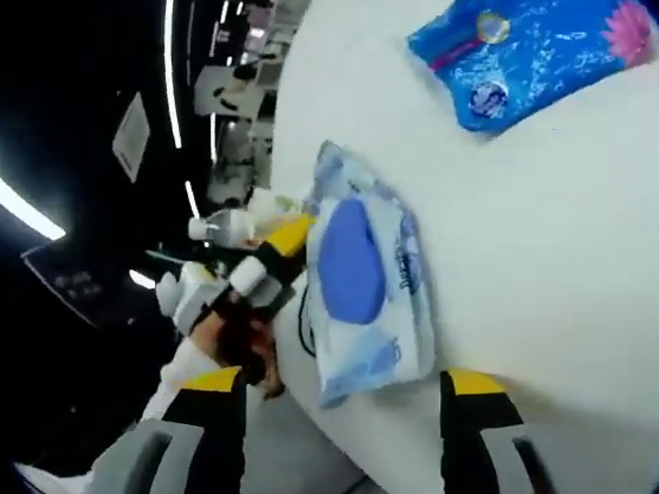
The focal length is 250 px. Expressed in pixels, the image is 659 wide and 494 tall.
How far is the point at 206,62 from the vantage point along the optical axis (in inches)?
112.64

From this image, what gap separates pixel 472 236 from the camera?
0.11m

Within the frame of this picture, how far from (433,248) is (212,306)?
21.0 cm

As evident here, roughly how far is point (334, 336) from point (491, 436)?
0.485 feet

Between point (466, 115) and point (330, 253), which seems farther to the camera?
point (330, 253)

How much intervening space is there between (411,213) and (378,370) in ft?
0.32

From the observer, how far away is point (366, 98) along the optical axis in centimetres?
20.9

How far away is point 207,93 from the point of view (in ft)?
10.60

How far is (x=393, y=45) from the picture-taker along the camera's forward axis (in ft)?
0.53

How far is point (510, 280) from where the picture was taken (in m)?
0.09

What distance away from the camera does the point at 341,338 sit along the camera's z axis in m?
0.18

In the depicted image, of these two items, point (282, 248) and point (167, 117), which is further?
point (167, 117)

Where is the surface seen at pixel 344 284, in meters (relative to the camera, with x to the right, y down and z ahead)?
(0.011, 0.028, 0.183)

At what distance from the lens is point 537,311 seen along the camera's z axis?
0.234 feet

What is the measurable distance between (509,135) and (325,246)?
16.5cm

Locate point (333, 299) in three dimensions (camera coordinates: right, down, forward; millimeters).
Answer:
(3, 42, 195)

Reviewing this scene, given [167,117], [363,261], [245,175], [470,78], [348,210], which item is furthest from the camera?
[245,175]

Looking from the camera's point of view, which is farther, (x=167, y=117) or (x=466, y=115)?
(x=167, y=117)

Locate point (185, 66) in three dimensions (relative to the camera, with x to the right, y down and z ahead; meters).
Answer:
(-2.455, -3.047, 2.857)

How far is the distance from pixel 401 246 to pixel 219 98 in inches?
136.68

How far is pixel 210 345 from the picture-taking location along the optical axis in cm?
21.1

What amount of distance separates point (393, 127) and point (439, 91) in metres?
0.05

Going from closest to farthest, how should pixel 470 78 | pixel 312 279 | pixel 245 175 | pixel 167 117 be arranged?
pixel 470 78 < pixel 312 279 < pixel 167 117 < pixel 245 175
